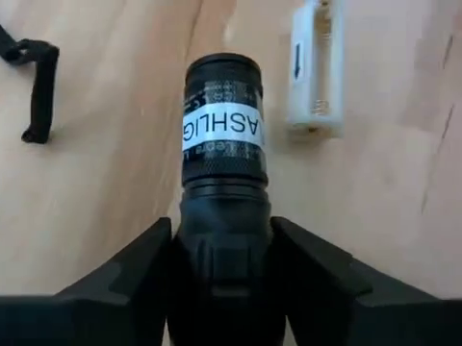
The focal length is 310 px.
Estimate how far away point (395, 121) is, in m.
0.131
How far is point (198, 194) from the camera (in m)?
0.086
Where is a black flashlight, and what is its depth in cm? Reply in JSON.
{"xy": [222, 144], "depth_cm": 8.6}
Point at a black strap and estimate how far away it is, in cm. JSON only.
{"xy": [44, 85], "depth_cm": 12.1}
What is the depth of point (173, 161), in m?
0.125
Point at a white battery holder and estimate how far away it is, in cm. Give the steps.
Pixel: (313, 67)
Edge pixels: (292, 65), (341, 68)
Apparent size = √((341 - 292)² + (68 - 65)²) = 49 px
Real size ≈ 1.9 cm
Distance from the camera = focal length × real size / apparent size = 310 × 1.9 / 49 = 12.0 cm
